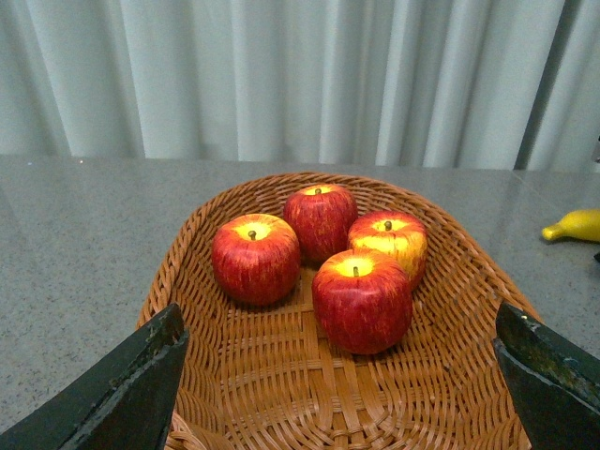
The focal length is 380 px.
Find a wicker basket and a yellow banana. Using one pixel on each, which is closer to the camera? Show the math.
Wicker basket: at (265, 384), depth ≈ 24.7 cm
Yellow banana: at (579, 224), depth ≈ 42.0 cm
Depths: 24.7 < 42.0
Closer to the camera: wicker basket
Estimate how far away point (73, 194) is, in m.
0.52
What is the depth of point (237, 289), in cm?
28.3
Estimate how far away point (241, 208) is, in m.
0.38
